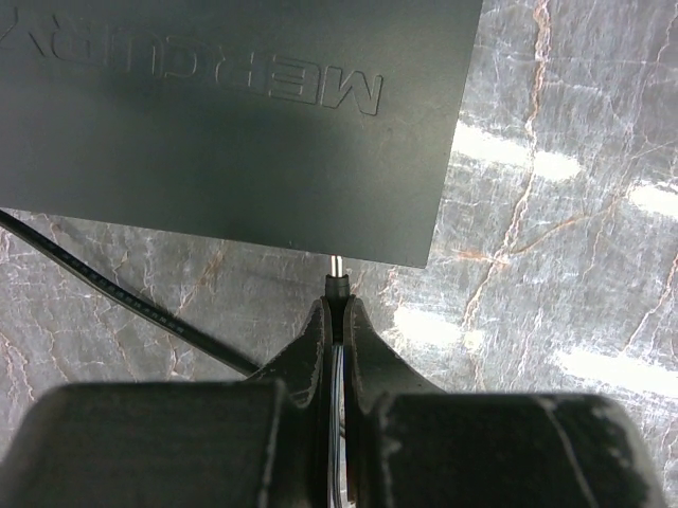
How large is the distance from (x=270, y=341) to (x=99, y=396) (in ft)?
0.433

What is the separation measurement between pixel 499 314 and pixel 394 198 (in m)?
0.073

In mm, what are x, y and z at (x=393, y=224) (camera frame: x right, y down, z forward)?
(15, -10, 130)

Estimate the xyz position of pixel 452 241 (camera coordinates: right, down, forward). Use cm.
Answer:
(4.1, -0.5, 15.8)

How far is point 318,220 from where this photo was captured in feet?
0.418

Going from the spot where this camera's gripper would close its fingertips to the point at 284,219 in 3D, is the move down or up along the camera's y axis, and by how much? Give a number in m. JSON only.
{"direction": "up", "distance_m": 0.029}

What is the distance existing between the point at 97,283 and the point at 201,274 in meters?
0.036

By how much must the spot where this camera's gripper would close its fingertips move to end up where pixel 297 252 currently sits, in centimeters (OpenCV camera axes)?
(-1.6, -2.0, 0.6)

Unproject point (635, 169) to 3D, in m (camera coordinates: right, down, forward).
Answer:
(0.110, -0.032, 0.155)

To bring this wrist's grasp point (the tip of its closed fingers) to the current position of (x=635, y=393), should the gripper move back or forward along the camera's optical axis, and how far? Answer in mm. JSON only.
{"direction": "forward", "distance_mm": 30}

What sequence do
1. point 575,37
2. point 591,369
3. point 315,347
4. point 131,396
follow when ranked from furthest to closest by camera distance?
point 591,369 → point 575,37 → point 315,347 → point 131,396

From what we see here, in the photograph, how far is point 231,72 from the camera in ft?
0.378

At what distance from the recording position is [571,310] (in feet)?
0.551

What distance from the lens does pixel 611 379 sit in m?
0.177

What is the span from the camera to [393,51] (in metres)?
0.118

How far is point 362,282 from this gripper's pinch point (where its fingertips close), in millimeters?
16

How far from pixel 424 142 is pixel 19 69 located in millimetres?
113

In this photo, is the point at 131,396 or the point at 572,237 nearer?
the point at 131,396

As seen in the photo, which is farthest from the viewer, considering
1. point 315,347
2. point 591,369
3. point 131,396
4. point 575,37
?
point 591,369

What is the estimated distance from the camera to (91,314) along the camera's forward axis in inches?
6.13

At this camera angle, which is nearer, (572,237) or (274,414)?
(274,414)

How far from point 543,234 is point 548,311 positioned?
0.032 metres

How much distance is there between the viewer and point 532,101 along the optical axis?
147 mm

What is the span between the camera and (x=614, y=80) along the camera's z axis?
0.482 ft

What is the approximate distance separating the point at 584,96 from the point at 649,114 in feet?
0.087

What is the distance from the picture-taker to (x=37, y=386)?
0.530 feet
